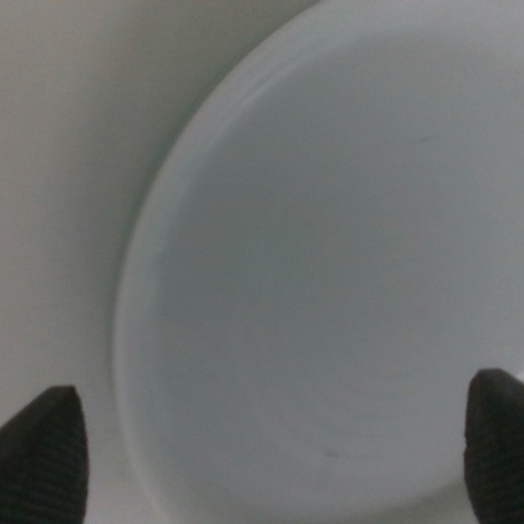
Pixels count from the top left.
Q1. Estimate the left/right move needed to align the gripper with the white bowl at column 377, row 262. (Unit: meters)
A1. Something like 0.034m to the right.

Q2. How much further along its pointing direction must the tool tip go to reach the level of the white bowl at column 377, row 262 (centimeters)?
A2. Around 9.8cm forward.

